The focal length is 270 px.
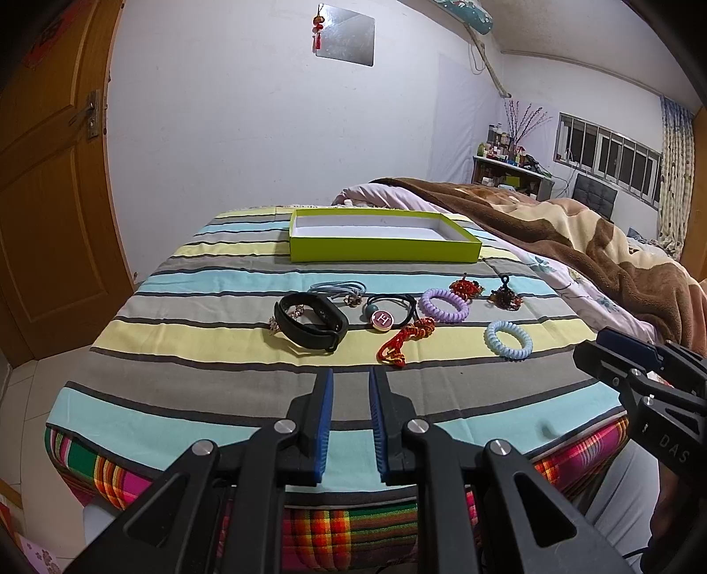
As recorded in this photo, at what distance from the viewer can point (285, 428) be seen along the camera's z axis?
0.075 metres

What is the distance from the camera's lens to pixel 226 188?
117.1 centimetres

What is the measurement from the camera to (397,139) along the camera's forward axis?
1568mm

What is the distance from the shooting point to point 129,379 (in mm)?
164

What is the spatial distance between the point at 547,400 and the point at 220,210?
4.707 ft

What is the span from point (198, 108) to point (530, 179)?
2.559 m

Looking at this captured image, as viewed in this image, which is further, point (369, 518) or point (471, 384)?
point (471, 384)

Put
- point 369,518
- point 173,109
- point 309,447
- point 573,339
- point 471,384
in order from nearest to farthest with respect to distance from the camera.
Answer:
point 309,447, point 369,518, point 471,384, point 573,339, point 173,109

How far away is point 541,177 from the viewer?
1680mm

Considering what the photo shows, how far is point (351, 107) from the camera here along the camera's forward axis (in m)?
1.276

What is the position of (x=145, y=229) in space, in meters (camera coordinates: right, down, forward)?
(-0.999, -0.362, 1.015)

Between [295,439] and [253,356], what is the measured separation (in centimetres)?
14.5

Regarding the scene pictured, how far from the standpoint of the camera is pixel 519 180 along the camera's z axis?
1985mm

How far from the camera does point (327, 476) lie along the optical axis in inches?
5.02

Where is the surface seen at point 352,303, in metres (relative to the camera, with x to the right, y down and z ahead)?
(0.003, 0.000, 0.274)

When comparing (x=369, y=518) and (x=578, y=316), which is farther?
(x=578, y=316)

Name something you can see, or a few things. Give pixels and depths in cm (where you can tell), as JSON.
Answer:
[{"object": "purple coil tie", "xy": [443, 306]}, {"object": "dark beaded charm", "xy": [507, 297], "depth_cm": 28.7}, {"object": "red beaded charm", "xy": [464, 287], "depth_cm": 29.5}, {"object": "black wristband", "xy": [309, 319]}, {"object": "empty green box", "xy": [385, 252], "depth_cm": 35.2}, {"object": "light blue coil tie", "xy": [508, 339]}]

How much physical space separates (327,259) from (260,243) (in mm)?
127
